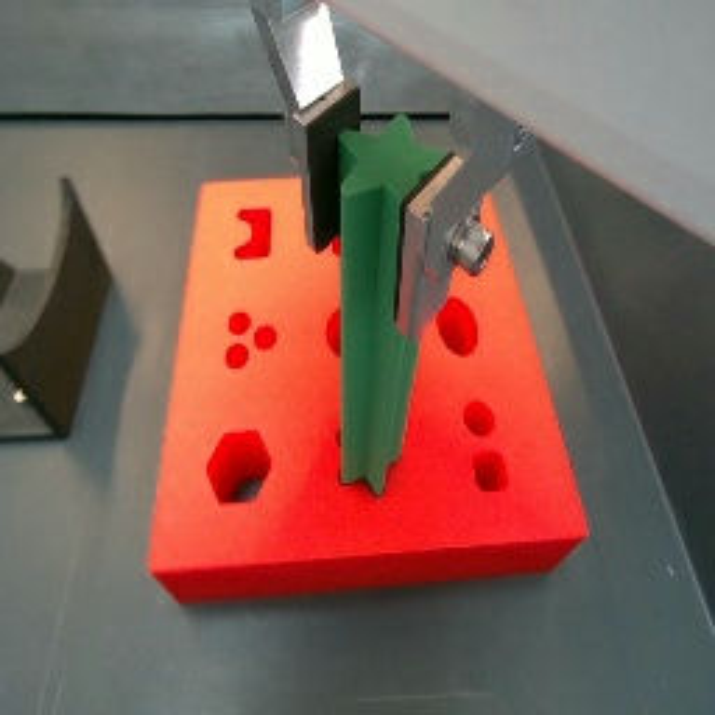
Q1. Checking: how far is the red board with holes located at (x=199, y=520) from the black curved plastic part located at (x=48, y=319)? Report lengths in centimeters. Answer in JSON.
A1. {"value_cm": 15.1}

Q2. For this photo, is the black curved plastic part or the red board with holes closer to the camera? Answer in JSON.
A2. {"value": "red board with holes"}

